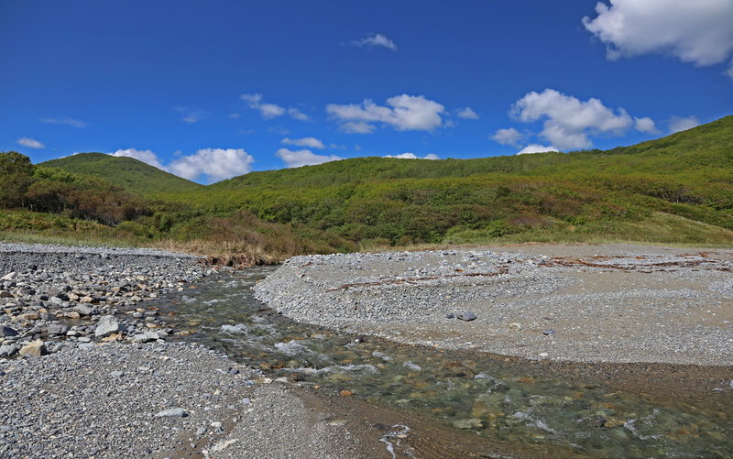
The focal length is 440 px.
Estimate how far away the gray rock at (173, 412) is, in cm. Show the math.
Edge pixels: (154, 414), (188, 414)
Actual size ≈ 36.0 cm
Apparent size = 188 - 154 = 34 px
Depth = focal length · actual size / apparent size = 440 · 36.0 / 34 = 465.9 cm
